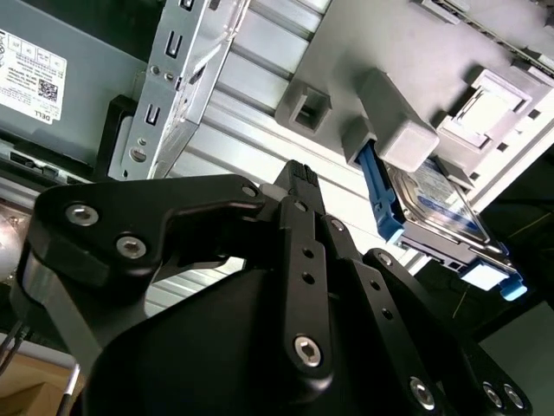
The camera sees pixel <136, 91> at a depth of 18.4 centimetres.
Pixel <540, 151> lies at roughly 35.5 centimetres from the camera.
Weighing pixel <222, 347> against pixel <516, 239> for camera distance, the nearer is pixel <222, 347>.
